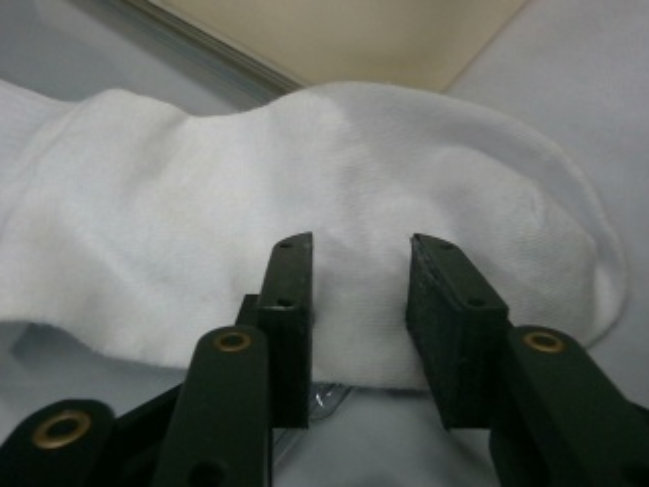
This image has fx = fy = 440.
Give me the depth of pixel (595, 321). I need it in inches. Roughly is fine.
It's roughly 4 in from the lens.
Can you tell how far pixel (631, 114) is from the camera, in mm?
I'd estimate 139 mm.
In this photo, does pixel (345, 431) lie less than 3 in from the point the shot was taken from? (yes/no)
No.
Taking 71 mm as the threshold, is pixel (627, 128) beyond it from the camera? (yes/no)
Yes.
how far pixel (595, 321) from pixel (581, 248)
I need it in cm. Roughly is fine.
2 cm or so.
